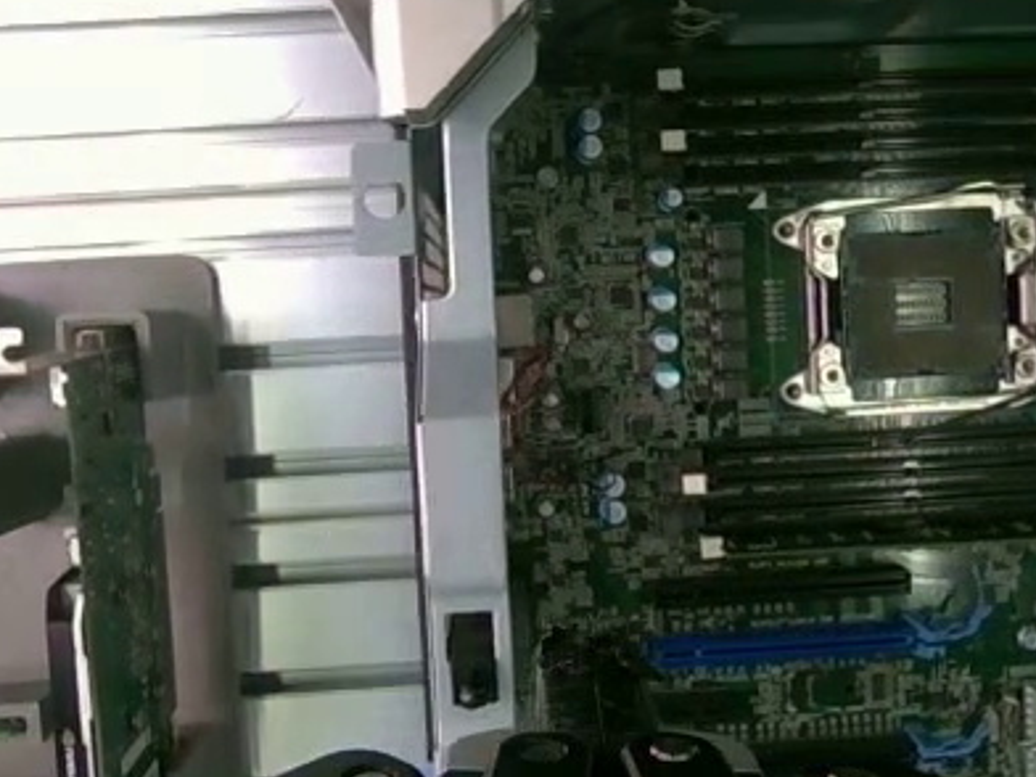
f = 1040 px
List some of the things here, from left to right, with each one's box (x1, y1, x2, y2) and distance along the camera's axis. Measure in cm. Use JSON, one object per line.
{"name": "blue plastic part", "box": [645, 603, 991, 671], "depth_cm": 36.0}
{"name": "blue plastic part", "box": [904, 716, 991, 769], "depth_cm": 35.9}

